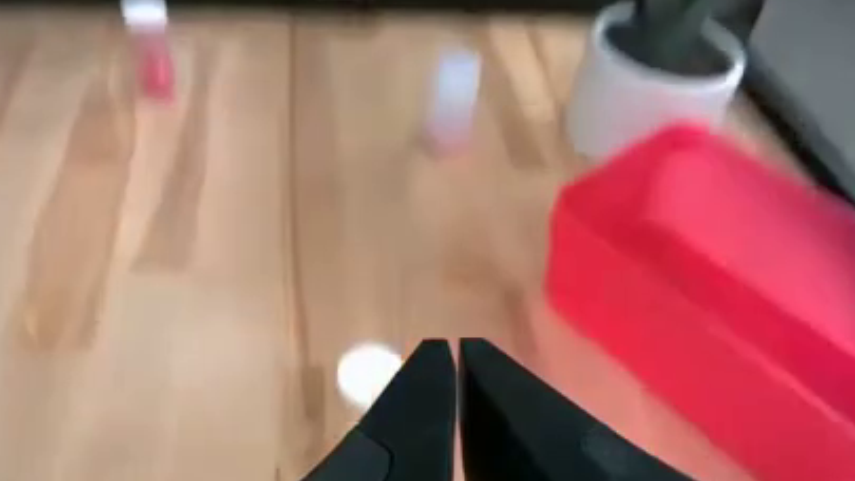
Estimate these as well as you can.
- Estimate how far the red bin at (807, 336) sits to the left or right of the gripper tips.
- I'd say 20.9 cm right.
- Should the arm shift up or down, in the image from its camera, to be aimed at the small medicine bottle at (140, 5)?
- Looks like up.
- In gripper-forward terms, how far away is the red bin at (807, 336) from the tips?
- Estimated 23.9 cm.
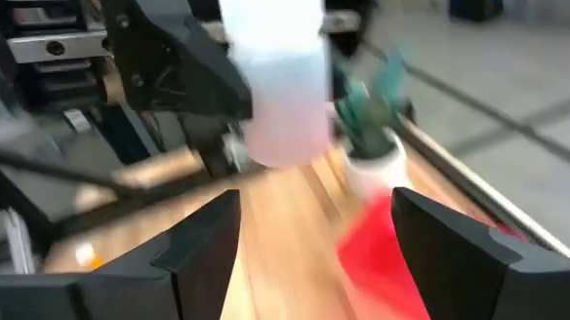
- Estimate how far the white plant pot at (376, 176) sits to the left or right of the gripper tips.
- I'd say 11.6 cm right.
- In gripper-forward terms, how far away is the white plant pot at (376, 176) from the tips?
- Estimated 35.0 cm.
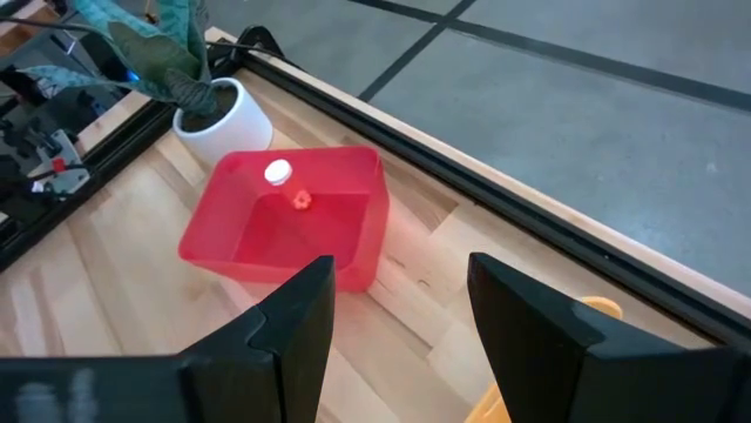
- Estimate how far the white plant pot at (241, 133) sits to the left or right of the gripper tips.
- I'd say 16.9 cm left.
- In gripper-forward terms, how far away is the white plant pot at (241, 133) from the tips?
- Estimated 36.3 cm.
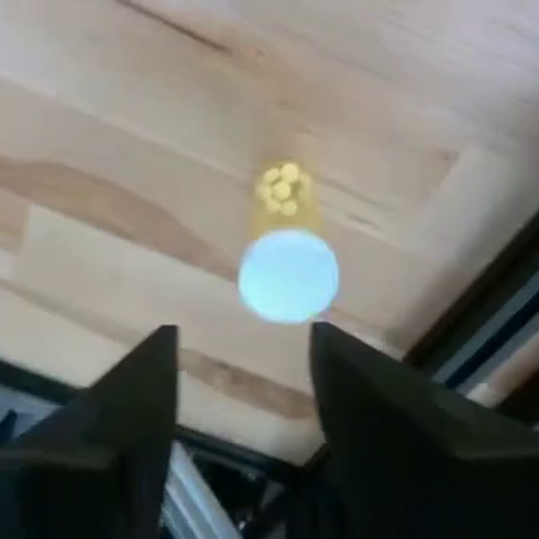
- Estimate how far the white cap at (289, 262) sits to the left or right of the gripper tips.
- I'd say 1.2 cm right.
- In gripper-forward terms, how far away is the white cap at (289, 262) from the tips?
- Estimated 3.2 cm.
